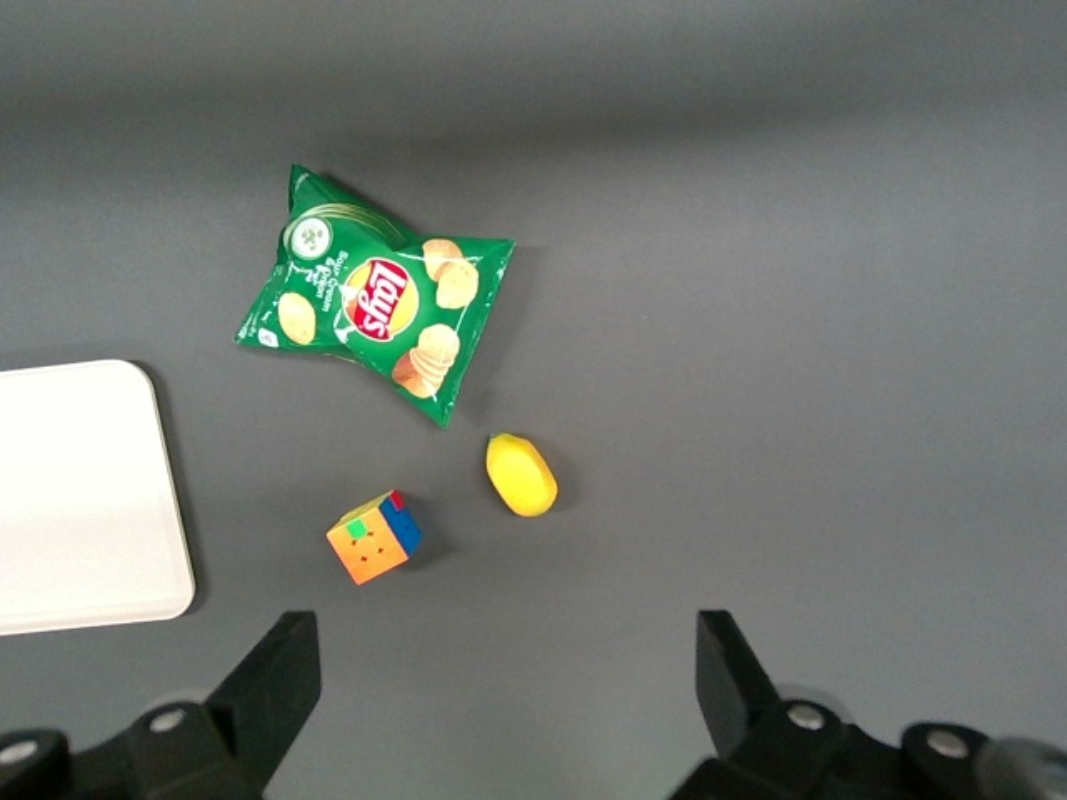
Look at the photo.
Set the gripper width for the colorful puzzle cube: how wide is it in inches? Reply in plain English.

Just about 2.6 in.

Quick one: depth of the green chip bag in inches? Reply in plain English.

Approximately 20.4 in.

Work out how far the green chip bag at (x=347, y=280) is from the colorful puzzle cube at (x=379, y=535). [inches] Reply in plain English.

That's roughly 8.3 in.

